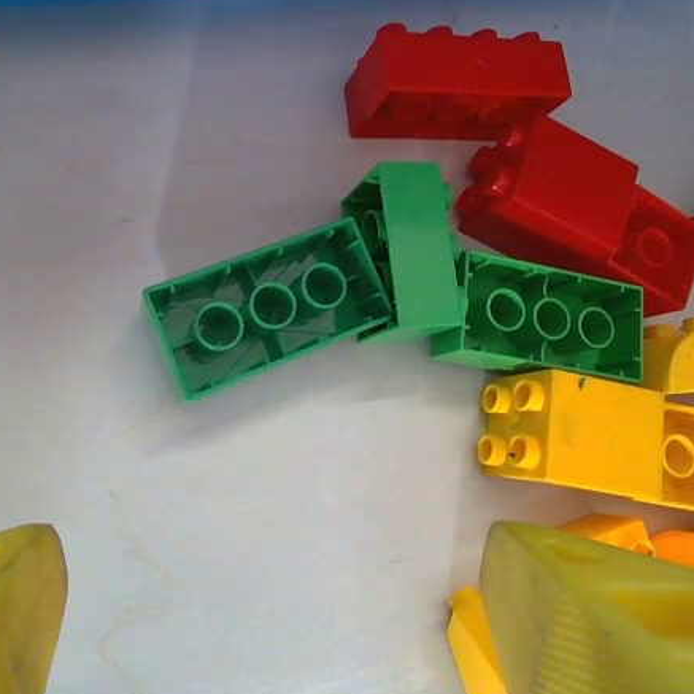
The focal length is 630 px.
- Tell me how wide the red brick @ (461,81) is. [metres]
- 0.035 m.
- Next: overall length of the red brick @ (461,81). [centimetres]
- 6.9 cm.
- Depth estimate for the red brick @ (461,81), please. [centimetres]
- 18.6 cm.
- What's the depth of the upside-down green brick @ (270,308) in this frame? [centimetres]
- 17.5 cm.
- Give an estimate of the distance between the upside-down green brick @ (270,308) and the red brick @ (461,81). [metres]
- 0.090 m.
